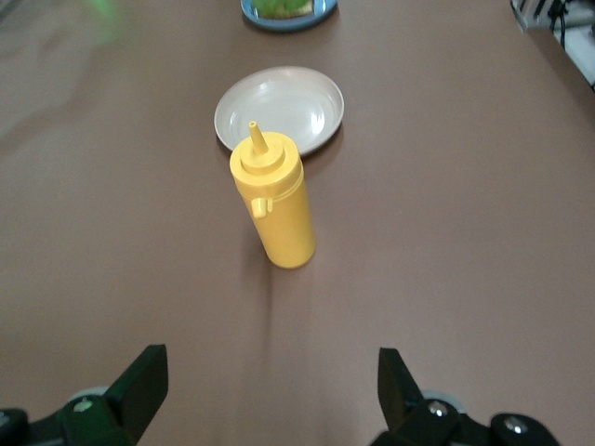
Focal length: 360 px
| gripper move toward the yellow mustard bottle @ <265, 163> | left 1.6cm, up 9.4cm, forward 14.2cm |
